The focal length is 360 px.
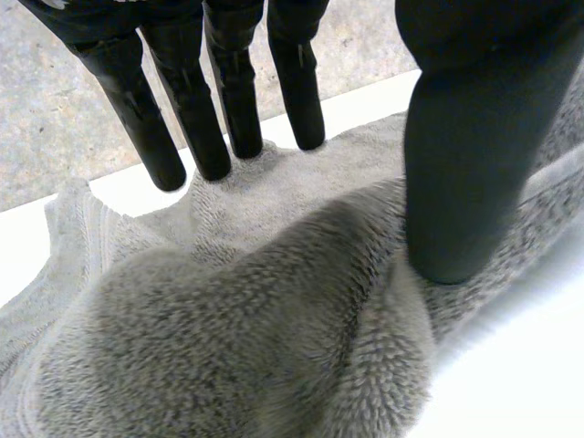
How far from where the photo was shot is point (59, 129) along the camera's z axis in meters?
0.569

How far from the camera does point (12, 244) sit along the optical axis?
0.436 m

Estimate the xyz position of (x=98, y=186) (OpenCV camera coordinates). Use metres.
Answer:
(-0.312, -0.057, 0.571)

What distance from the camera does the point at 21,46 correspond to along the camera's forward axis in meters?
0.519

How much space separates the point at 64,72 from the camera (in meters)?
0.553

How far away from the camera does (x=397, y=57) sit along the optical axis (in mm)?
892

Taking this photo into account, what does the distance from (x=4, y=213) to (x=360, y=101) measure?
2.144ft

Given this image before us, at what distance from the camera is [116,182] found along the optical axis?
1.867ft

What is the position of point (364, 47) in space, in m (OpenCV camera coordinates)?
(0.167, -0.407, 0.832)

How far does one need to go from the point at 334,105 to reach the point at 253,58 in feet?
0.612

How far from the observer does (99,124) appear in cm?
59.6

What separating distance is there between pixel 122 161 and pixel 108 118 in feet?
0.250

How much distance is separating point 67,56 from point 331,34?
51.3cm

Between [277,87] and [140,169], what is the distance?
0.325 metres

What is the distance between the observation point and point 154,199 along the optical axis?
0.459m

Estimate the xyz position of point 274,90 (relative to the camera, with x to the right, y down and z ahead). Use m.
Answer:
(-0.039, -0.273, 0.742)

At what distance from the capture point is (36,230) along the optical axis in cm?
46.1
